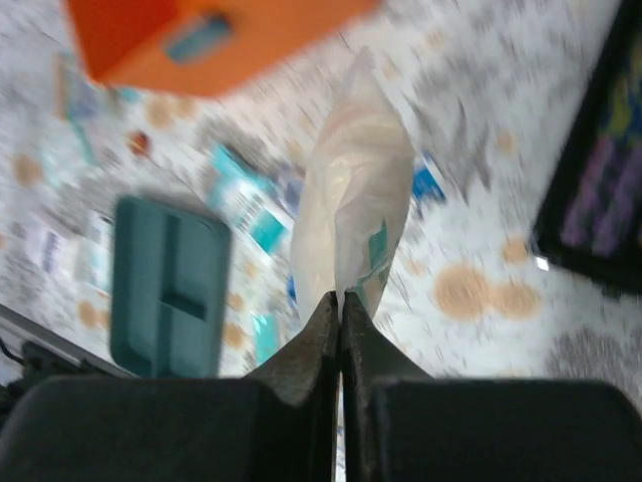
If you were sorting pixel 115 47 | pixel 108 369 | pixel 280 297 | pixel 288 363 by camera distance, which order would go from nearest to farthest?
pixel 288 363 < pixel 115 47 < pixel 280 297 < pixel 108 369

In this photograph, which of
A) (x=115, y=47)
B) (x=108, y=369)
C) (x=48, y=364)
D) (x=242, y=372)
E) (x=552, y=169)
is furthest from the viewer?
(x=48, y=364)

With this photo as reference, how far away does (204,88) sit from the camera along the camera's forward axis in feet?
1.287

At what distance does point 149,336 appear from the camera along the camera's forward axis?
1.786 ft

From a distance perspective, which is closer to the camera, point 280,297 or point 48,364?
point 280,297

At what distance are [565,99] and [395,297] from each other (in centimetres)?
20.0

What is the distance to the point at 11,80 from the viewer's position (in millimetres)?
605

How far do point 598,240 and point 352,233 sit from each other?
0.198 meters

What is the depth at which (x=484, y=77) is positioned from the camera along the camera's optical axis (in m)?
0.316

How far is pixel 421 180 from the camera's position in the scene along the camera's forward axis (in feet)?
1.141

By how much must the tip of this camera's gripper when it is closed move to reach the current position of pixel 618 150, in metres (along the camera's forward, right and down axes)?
(0.096, 0.168, -0.074)

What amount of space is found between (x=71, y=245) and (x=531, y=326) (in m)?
0.564

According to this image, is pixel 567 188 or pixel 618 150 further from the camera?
pixel 567 188

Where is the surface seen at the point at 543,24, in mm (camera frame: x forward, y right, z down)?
(292, 154, -150)

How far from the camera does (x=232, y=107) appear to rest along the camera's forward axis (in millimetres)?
432

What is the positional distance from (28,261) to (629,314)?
74.3 centimetres

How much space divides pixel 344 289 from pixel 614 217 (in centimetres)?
20.7

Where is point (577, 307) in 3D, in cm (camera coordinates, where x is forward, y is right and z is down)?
(30.7, 18.9, 4.9)

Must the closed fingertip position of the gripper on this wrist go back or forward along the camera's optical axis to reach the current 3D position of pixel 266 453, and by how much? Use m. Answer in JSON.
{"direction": "back", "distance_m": 0.115}

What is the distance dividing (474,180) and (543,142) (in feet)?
0.178

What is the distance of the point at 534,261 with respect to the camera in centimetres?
31.8

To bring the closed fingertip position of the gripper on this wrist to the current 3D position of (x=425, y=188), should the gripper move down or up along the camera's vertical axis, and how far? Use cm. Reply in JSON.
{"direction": "up", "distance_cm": 6.2}

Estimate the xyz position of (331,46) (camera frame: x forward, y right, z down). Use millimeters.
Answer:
(372, 9, -166)

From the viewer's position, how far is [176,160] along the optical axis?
47.9 centimetres

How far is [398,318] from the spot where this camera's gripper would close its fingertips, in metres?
0.243

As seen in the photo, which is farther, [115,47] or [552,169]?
[115,47]

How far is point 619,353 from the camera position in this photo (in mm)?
298
